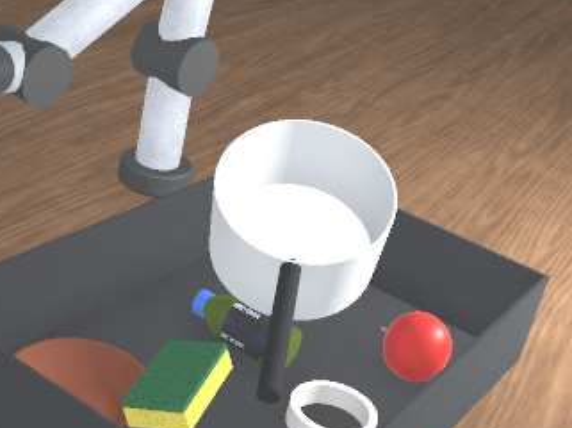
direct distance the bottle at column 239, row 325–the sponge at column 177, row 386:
207 mm.
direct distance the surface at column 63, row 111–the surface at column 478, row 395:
864 mm.
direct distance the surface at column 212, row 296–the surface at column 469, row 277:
329 mm.
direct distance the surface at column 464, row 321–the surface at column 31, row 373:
628 mm.
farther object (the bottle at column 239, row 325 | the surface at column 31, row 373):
The bottle at column 239, row 325.
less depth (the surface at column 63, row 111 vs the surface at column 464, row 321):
The surface at column 464, row 321.
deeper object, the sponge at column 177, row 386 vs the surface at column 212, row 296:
The surface at column 212, row 296.
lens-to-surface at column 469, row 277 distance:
1298 mm.
